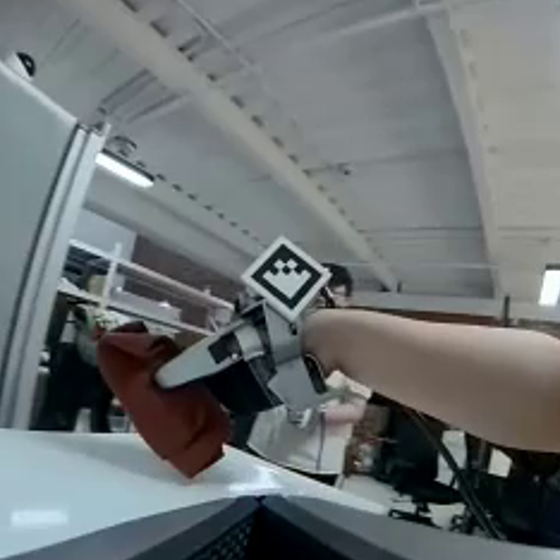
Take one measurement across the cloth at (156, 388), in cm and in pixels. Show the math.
True size ≈ 16.0 cm
Opposite edges: (113, 331), (213, 462)
Size in pixels = √((213 − 113)² + (462 − 331)²) = 165 px
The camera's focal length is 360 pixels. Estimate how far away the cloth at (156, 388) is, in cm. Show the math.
Depth = focal length × true size / size in pixels = 360 × 16.0 / 165 = 34.9 cm
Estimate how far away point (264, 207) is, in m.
3.897
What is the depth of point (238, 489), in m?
0.353
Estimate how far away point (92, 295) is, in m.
3.170
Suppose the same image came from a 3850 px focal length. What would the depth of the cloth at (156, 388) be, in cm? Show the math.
Depth = focal length × true size / size in pixels = 3850 × 16.0 / 165 = 373.3 cm
